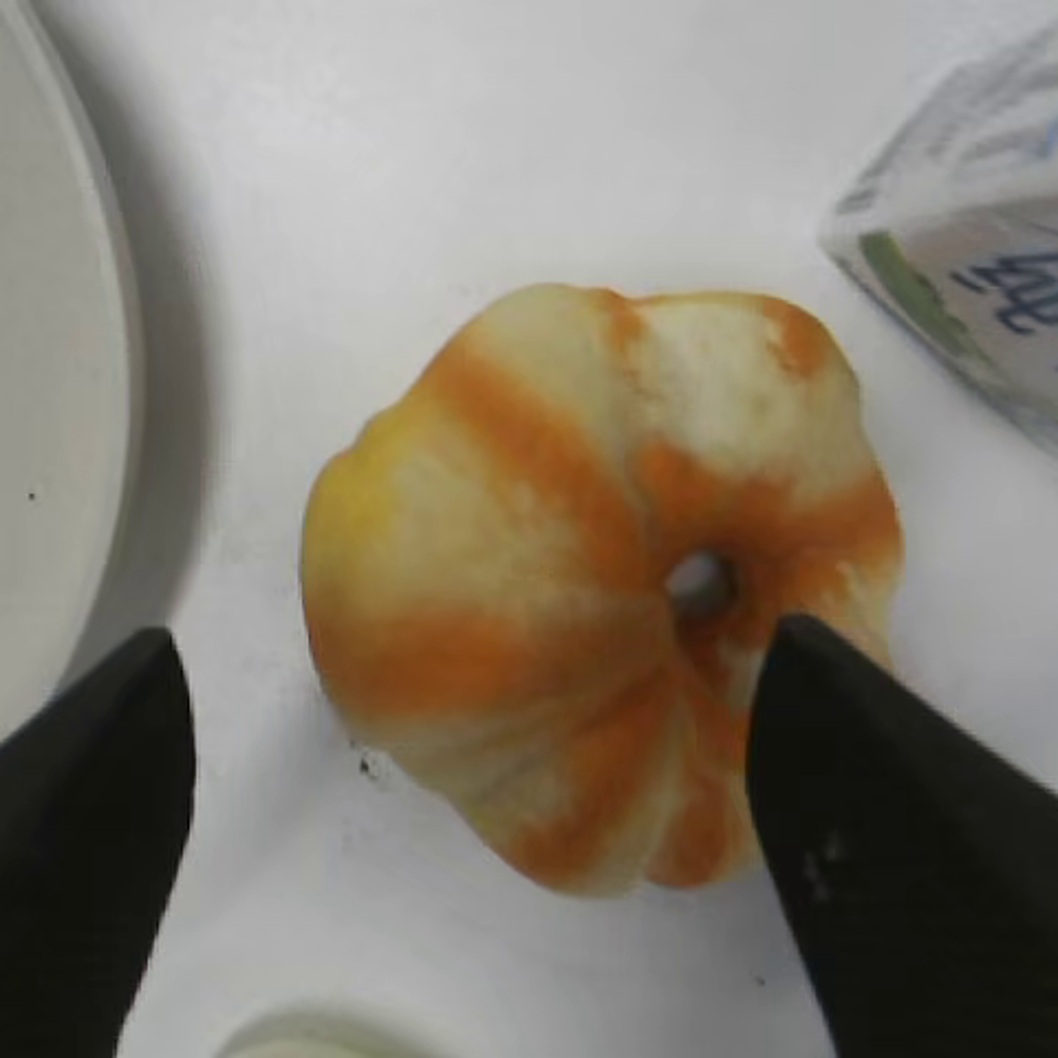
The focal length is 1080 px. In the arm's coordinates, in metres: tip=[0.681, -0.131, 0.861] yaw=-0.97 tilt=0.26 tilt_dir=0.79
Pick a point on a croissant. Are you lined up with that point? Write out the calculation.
Croissant: at (594, 578)
Where the gripper would land: (482, 650)
Gap right in the image: about 0.014 m
Gap up in the image: about 0.008 m
Image right, in the arm's axes = (cos(yaw), sin(yaw)) = (cos(-0.97), sin(-0.97)) = (0.565, -0.825)
Image up, in the arm's axes = (-sin(yaw), cos(yaw)) = (0.825, 0.565)
Move = gap right * image right + gap up * image up = 0.014 * (0.565, -0.825) + 0.008 * (0.825, 0.565) = (0.015, -0.007) m
Goal = tip + move = (0.681, -0.131) + (0.015, -0.007) = (0.696, -0.138) m
Distance to move = sqrt(0.015^2 + (-0.007)^2) = 0.017 m
Lined up (within 0.02 m)? 0.017 < 0.02, so yes
